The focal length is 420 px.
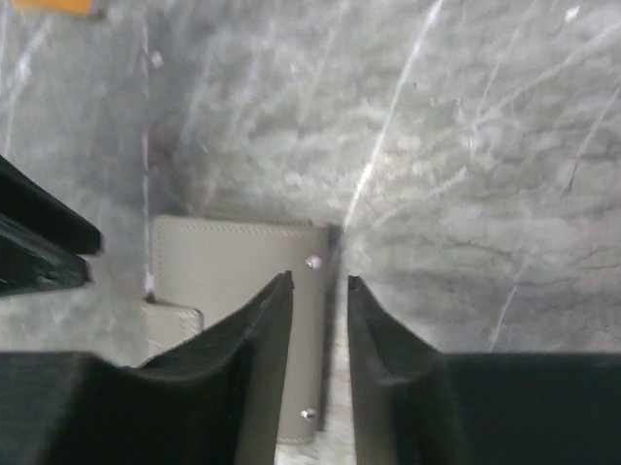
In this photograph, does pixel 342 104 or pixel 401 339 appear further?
pixel 342 104

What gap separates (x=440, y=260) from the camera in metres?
0.174

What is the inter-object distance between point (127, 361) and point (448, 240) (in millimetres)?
209

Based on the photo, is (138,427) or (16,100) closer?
(138,427)

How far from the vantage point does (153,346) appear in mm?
216

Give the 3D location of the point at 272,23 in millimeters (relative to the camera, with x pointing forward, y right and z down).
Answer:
(203, -18, -101)

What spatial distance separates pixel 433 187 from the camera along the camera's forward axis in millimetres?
173

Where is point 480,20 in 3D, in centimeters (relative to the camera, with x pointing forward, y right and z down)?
(16.0, 6.7, -8.3)

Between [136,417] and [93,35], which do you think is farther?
[93,35]

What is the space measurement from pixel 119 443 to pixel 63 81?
29.7 cm

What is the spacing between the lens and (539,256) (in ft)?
0.513

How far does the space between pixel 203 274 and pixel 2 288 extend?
8.1cm

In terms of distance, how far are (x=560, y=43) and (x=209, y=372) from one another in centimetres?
16.4

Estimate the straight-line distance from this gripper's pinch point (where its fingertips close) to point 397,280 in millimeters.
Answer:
49

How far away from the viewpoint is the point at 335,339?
19.9 centimetres

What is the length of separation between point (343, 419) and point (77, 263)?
5.54 inches

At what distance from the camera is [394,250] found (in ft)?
0.600

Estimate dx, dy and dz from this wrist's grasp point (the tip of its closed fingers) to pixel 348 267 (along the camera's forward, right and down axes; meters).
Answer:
(0.044, 0.015, -0.002)

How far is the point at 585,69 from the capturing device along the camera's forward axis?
0.145 metres

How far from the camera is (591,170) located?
14.6 centimetres

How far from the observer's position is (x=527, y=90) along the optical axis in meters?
0.154

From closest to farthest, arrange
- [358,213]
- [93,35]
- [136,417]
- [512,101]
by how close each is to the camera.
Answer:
[136,417], [512,101], [358,213], [93,35]

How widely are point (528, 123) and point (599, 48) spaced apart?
0.110 ft

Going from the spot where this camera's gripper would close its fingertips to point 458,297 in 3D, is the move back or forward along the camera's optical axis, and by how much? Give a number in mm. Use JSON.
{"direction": "forward", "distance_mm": 22}

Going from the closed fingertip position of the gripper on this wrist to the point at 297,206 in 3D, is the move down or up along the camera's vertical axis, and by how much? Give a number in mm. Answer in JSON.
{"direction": "up", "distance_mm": 30}

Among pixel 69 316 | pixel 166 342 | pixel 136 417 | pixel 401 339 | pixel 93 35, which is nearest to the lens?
pixel 136 417

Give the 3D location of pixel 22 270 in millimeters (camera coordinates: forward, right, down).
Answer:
(182, -120, 16)
